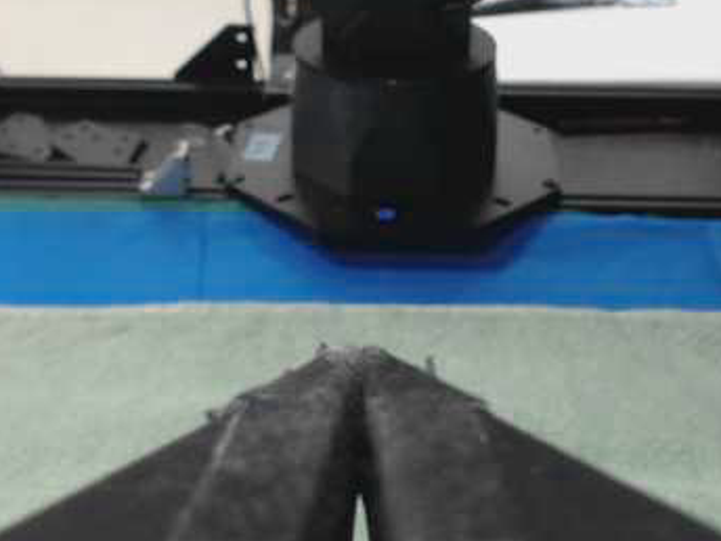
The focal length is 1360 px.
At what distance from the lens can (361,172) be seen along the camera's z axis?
0.764 m

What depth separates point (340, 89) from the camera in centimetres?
74.3

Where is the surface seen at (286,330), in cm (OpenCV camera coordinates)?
(-3.8, 3.0, 68.9)

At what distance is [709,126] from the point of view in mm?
911

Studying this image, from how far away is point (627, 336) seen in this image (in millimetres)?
690

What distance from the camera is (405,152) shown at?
0.756 metres

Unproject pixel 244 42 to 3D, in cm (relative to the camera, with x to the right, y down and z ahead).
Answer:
(-7.8, -15.2, 92.0)

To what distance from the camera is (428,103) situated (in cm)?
74.3

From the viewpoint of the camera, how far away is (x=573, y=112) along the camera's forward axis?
0.907 metres

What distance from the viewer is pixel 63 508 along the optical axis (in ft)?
0.335

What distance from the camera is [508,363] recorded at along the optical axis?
2.179 feet
